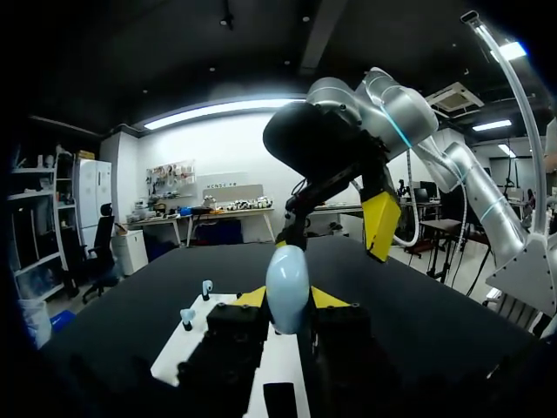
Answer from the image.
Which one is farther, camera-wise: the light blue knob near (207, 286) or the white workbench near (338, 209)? the white workbench
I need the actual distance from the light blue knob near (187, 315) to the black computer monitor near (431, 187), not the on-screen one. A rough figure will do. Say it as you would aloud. four hundred ten centimetres
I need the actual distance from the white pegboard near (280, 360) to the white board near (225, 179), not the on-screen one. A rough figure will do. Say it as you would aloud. three hundred ten centimetres
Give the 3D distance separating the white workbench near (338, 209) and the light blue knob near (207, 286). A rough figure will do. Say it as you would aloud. two hundred fourteen centimetres
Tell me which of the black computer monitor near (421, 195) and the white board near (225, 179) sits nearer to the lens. the black computer monitor
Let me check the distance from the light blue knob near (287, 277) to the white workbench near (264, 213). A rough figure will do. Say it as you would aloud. two hundred fifty-three centimetres
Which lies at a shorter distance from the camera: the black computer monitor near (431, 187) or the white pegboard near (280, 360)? the white pegboard
